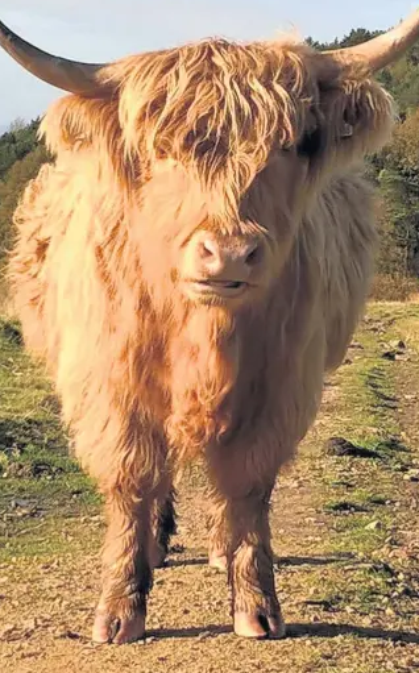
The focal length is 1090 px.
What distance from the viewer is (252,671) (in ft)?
10.7

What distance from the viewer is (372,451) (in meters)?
6.05

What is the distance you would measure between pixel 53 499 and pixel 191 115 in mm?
2603

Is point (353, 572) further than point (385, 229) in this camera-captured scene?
No

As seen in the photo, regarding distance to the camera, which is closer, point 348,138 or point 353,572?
point 348,138

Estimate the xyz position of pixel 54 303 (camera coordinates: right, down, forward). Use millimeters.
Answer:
(-592, -126, 4171)

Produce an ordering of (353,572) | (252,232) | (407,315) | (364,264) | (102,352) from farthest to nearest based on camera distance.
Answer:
1. (407,315)
2. (364,264)
3. (353,572)
4. (102,352)
5. (252,232)

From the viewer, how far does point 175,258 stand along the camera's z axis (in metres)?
3.03

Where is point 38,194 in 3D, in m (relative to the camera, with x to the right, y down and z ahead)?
(-0.82, -0.68, 5.22)

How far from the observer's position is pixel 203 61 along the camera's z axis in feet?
10.1

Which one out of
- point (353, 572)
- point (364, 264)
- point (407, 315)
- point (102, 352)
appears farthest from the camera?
point (407, 315)

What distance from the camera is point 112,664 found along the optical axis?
3.32 m

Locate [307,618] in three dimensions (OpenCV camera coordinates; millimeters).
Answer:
(329, 944, 3667)

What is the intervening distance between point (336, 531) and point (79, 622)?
138cm

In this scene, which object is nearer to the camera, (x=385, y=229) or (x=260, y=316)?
(x=260, y=316)

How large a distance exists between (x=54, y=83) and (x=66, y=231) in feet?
3.37

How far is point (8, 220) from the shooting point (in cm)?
685

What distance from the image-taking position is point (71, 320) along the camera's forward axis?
3588mm

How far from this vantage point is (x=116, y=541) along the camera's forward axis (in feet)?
11.8

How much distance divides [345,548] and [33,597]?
4.16 ft

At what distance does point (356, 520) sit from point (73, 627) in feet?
5.25

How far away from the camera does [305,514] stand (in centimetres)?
489

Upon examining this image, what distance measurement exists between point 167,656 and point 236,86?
1723mm
